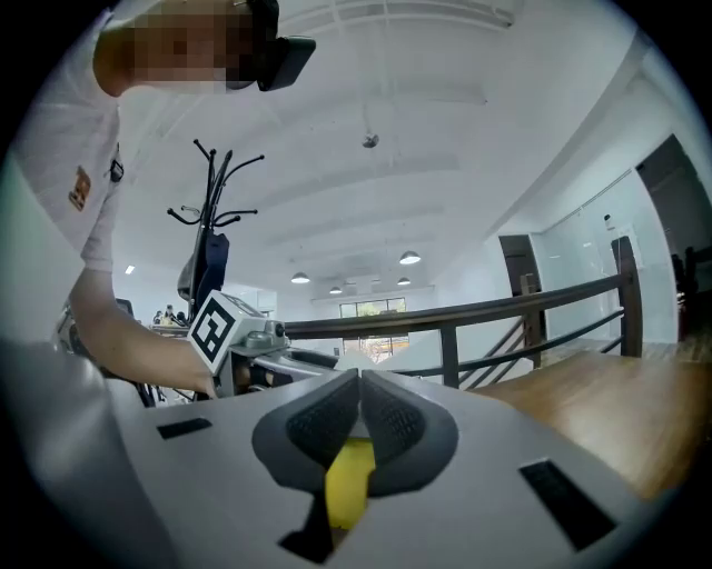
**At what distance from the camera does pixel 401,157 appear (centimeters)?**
270.3 centimeters

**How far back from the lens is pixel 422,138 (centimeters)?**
230.0 centimeters

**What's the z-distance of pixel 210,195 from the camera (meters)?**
0.496 meters

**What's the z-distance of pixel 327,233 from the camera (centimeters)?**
470.6 centimeters

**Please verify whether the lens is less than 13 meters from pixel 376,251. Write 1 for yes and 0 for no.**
1

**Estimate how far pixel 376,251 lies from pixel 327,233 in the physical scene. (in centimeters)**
168.6 centimeters

